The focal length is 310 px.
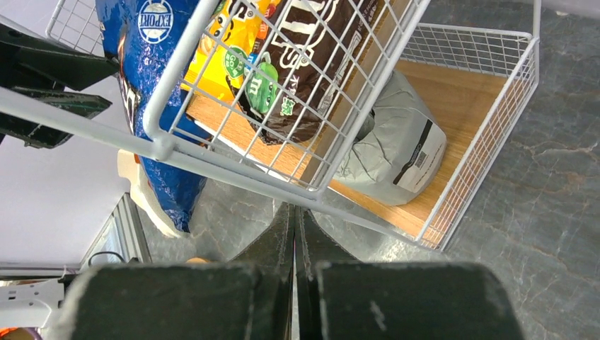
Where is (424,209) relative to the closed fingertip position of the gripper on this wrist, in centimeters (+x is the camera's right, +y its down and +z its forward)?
(13.3, 2.3, 16.9)

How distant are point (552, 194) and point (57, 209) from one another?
960 millimetres

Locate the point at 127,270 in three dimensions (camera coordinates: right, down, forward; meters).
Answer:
(-0.019, 0.011, 0.034)

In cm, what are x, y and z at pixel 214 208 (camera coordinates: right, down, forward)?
(-15.8, 7.1, 57.1)

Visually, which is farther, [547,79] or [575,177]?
[547,79]

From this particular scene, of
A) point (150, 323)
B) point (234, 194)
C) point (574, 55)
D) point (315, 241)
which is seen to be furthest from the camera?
point (234, 194)

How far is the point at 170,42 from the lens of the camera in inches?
8.36

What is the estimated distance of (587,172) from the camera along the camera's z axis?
26.4 centimetres

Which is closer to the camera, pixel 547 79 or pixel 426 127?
pixel 426 127

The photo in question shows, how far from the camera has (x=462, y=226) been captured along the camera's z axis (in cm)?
31.2

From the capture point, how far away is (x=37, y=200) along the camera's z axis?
713 mm

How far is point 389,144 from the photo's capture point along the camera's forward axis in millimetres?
256

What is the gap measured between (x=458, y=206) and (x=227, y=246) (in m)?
0.367

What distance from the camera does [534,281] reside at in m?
0.266

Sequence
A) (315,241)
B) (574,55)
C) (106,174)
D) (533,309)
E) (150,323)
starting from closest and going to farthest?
(150,323)
(315,241)
(533,309)
(574,55)
(106,174)

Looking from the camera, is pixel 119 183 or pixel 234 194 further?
pixel 119 183

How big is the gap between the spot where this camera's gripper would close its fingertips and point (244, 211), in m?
0.385

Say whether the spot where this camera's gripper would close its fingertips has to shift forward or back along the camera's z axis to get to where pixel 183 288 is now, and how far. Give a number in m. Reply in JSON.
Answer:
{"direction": "back", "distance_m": 0.117}

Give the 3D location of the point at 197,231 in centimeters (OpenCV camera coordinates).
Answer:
(-19.4, 11.6, 58.6)

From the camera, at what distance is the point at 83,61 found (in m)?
0.281

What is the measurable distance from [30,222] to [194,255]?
0.484 meters

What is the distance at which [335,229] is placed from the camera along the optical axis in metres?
0.404

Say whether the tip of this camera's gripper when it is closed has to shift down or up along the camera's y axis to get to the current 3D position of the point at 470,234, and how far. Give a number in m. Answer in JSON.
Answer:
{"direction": "down", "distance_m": 0.046}

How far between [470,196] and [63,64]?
0.415 metres

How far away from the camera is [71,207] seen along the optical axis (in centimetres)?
76.5

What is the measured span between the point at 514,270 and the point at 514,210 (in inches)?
2.18

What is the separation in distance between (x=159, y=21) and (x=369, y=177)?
19.7 centimetres
